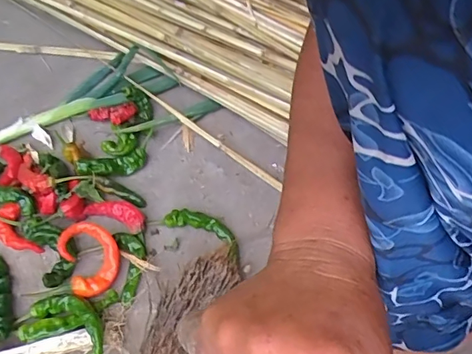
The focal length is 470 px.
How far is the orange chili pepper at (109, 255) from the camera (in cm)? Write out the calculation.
Opposite edges: (88, 221), (88, 297)
True size: about 7.5 cm
Size in the image = 297 - 221 = 76 px
Depth = focal length * true size / size in the image = 470 * 7.5 / 76 = 46.4 cm
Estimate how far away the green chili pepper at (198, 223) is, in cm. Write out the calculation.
Opposite edges: (162, 219), (235, 237)
True size: about 7.9 cm
Size in the image = sqrt((235 - 162)^2 + (237 - 219)^2) = 75 px
Depth = focal length * true size / size in the image = 470 * 7.9 / 75 = 49.5 cm
